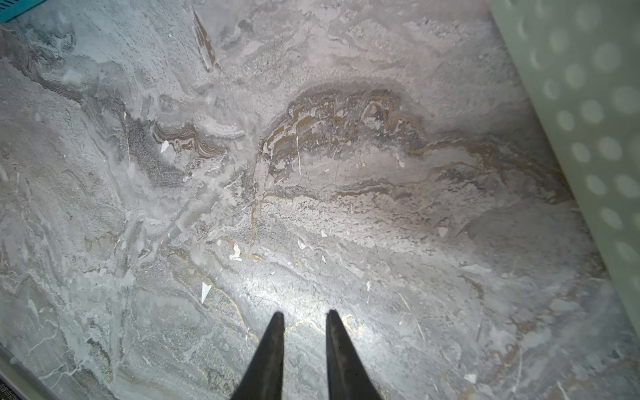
farther object (point x=288, y=367 | point x=285, y=29):
point x=285, y=29
farther object (point x=516, y=121 | point x=170, y=249):
point x=170, y=249
farther object (point x=170, y=251 | point x=56, y=332):
point x=56, y=332
point x=260, y=292 depth (from camera):
18.3 cm
line length point x=516, y=121 to point x=170, y=251:
27.7 cm
